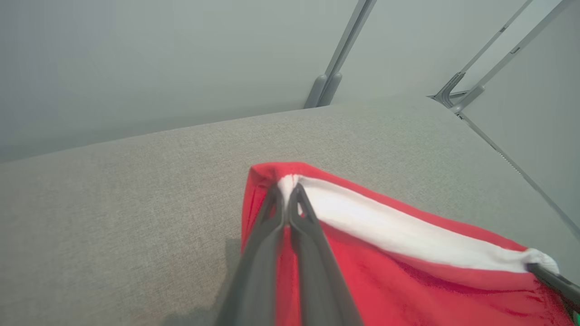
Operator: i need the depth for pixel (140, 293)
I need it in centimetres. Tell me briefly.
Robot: The camera is separated from pixel (140, 293) by 14.4 cm.
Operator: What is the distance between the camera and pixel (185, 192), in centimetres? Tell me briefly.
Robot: Along the camera's viewing axis, pixel (185, 192) is 19.5 cm out.
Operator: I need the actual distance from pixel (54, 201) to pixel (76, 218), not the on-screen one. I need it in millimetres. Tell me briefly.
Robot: In the real scene, pixel (54, 201) and pixel (76, 218) are separated by 23 mm, point to point.
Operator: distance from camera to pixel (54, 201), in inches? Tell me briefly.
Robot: The estimated depth of pixel (54, 201) from the camera is 6.2 in.
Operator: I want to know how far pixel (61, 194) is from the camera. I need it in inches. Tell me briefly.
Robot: From where the picture was taken, pixel (61, 194) is about 6.4 in away.
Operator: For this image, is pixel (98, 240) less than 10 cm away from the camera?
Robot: No.
